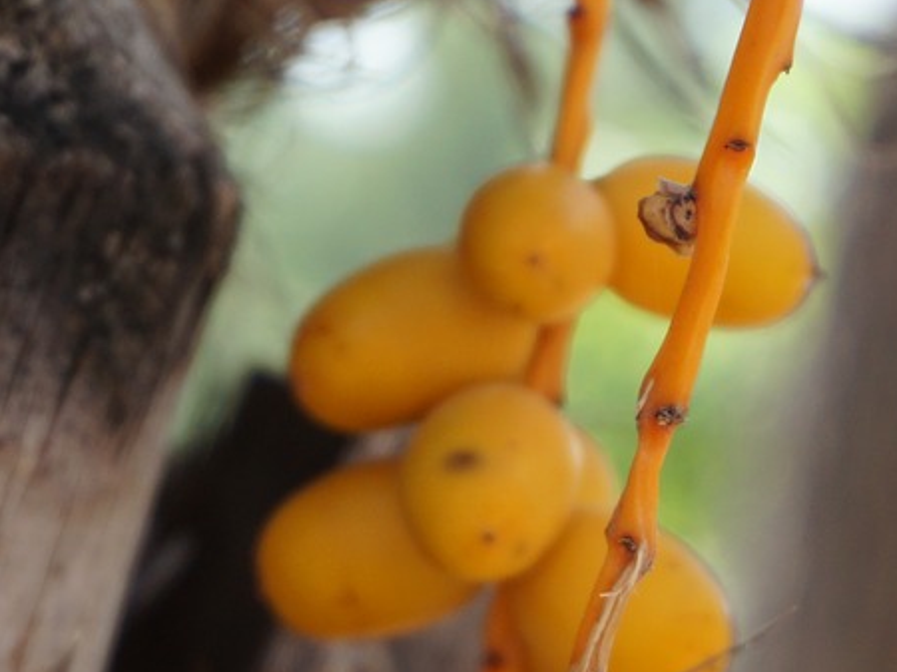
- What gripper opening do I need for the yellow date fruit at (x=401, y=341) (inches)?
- 0.8 inches.
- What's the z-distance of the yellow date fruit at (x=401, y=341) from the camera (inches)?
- 16.4 inches.
